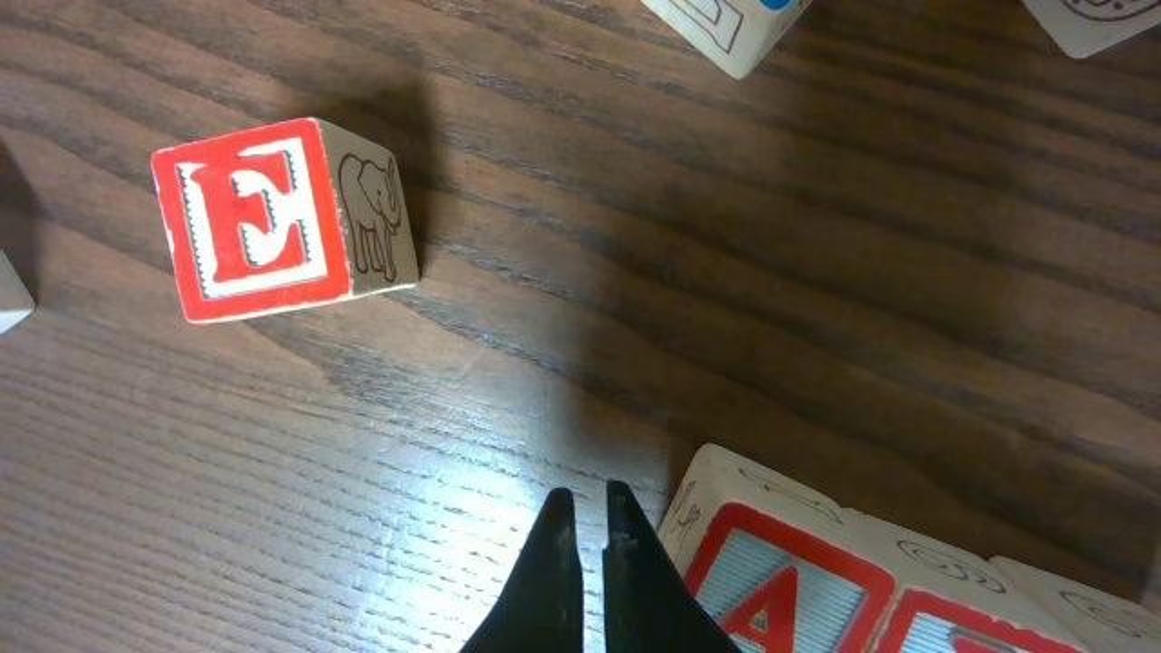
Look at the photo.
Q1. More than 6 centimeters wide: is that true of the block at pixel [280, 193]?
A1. no

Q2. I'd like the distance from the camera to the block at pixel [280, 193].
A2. It's roughly 4 inches from the lens.

